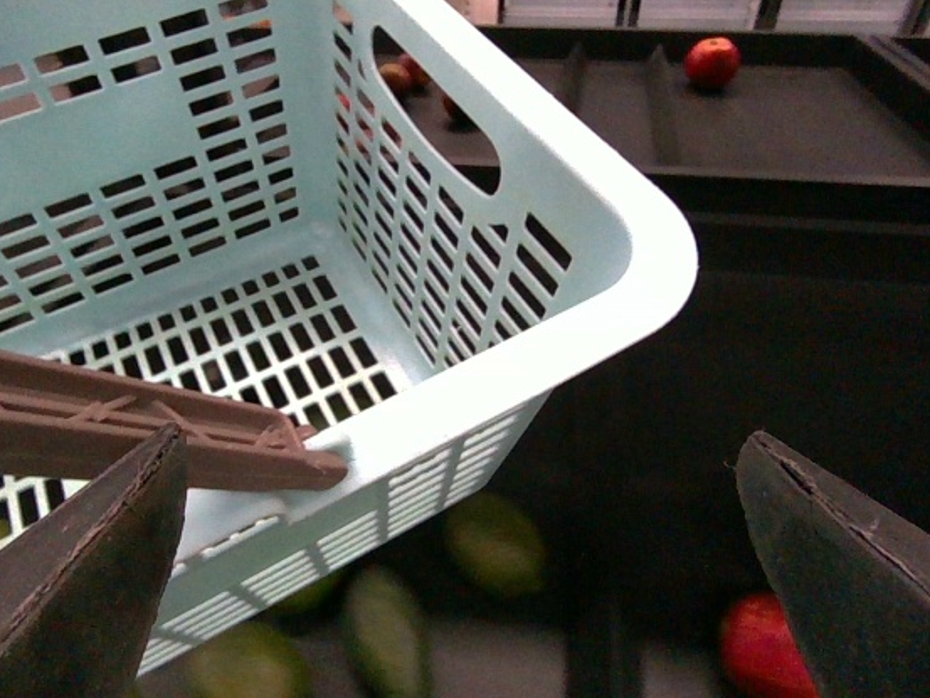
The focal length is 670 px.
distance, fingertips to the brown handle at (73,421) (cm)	6
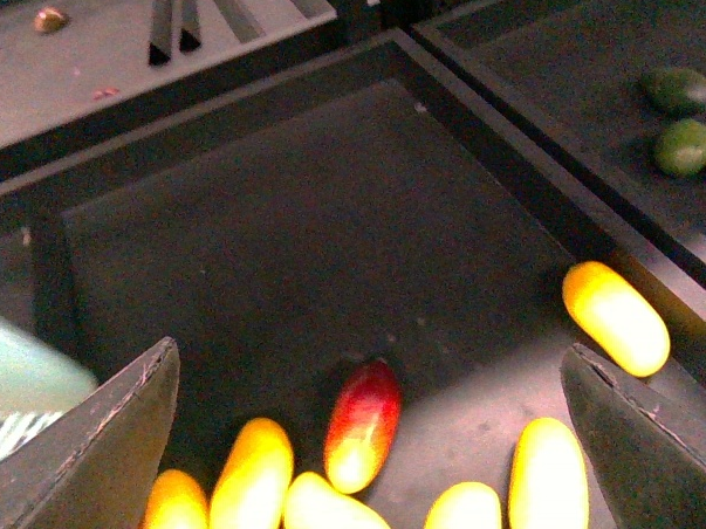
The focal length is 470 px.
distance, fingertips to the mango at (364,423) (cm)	33
